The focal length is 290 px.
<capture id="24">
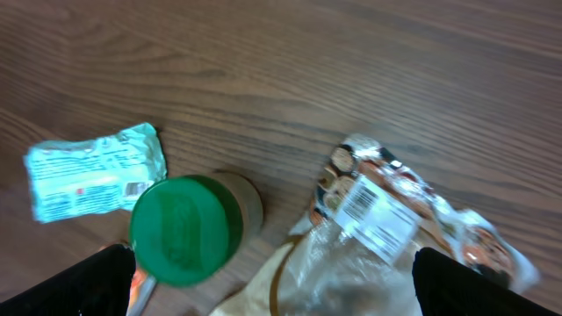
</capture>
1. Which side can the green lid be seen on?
left
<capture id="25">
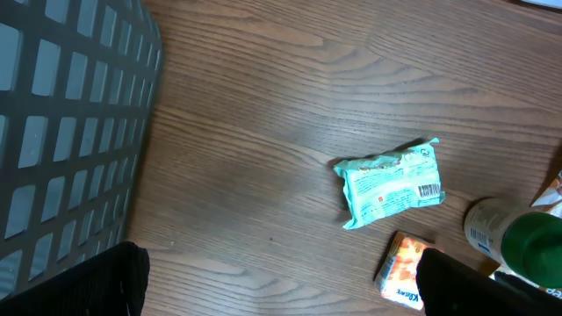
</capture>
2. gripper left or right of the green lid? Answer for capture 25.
left
